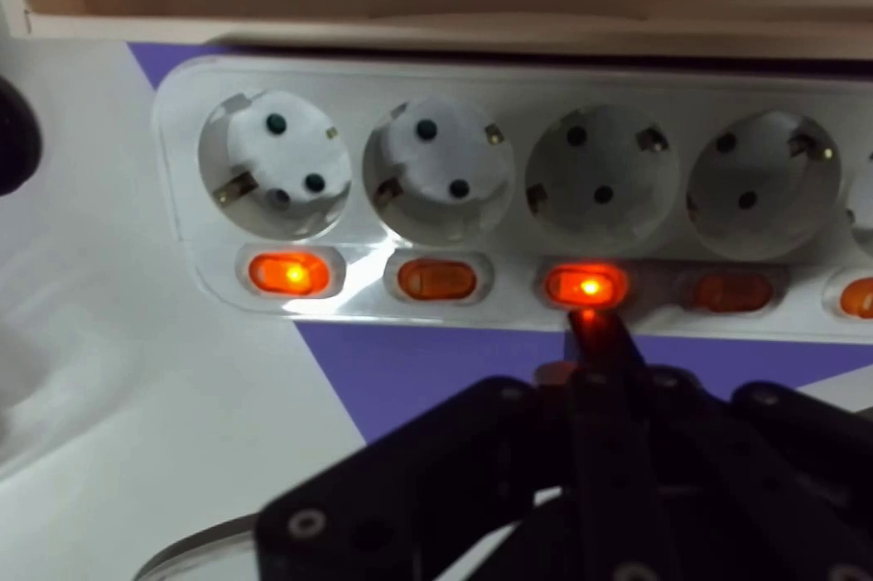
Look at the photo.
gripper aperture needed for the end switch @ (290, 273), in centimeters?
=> 1.3 cm
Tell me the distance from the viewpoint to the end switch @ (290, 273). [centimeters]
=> 17.0 cm
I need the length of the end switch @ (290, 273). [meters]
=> 0.024 m
